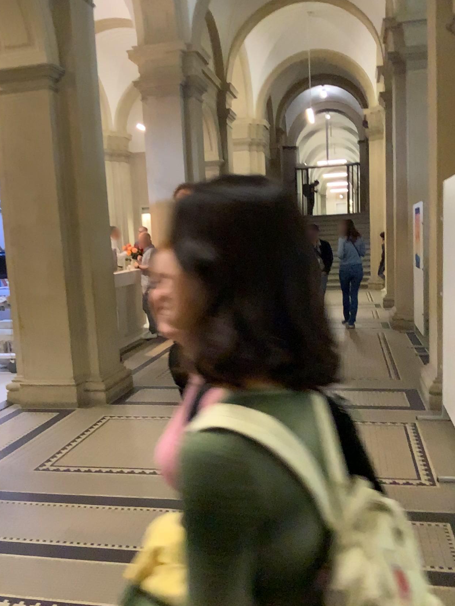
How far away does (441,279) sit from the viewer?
15.2 feet

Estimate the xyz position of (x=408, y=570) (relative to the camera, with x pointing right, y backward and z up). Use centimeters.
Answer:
(24, -77, -36)

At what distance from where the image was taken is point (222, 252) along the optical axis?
0.77 m

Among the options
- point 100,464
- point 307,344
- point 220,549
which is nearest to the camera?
point 220,549

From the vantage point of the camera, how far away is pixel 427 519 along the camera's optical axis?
3.20 metres

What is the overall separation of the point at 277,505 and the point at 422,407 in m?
4.62

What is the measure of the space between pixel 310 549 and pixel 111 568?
92.2 inches

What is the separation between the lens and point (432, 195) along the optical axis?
15.4 feet

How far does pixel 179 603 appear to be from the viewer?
822 mm

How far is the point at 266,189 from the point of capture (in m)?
0.80

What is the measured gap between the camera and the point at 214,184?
2.68ft

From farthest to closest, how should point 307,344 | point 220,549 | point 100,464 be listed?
point 100,464 → point 307,344 → point 220,549

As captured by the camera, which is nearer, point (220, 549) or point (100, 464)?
point (220, 549)

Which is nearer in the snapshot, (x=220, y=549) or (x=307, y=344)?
(x=220, y=549)

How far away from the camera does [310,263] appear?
2.51ft

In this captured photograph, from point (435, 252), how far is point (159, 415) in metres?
2.67

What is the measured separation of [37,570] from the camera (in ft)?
9.22

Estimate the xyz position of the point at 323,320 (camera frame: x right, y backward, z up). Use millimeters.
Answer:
(131, -786, -23)

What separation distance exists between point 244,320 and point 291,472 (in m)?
0.20

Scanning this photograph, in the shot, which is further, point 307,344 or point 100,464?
point 100,464

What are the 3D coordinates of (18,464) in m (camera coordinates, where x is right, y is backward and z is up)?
(-1.50, -4.14, -1.16)

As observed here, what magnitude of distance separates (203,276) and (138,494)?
3.12 m

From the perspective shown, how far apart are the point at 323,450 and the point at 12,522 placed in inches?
124
